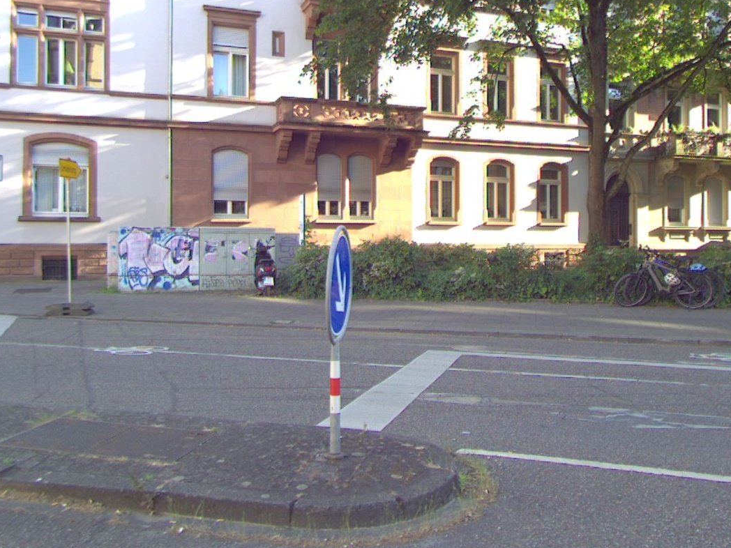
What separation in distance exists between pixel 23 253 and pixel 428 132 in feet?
46.1

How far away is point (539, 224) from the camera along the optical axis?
88.8 feet

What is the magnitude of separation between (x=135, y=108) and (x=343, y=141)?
22.8 ft

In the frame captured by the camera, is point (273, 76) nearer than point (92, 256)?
No

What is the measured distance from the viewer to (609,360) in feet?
28.2

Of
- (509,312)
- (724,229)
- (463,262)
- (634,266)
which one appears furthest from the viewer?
(724,229)

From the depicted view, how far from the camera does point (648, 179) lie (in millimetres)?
29017

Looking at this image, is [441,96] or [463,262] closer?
[463,262]

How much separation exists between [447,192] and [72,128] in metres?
13.4

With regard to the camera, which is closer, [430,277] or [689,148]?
[430,277]

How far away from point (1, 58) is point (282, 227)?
979 centimetres

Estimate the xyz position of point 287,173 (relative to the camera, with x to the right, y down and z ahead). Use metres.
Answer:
(-2.66, -3.28, 23.00)

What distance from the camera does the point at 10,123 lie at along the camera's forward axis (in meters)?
19.9

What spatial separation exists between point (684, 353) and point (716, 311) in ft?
14.3

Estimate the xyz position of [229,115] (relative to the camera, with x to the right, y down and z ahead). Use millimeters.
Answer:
(-4457, -5009, 22124)

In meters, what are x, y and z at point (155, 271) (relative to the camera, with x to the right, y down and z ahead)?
(-5.37, -0.07, 17.48)

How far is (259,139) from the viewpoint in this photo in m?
22.5

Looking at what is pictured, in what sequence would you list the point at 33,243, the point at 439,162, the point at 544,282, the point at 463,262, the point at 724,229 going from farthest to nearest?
the point at 724,229 > the point at 439,162 > the point at 33,243 > the point at 463,262 > the point at 544,282

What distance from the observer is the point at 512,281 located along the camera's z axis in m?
15.5

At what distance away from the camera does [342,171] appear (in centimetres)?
2373

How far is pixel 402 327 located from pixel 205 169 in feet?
40.7

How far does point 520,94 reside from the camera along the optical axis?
86.7 feet

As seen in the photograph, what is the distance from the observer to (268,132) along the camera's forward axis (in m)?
22.6
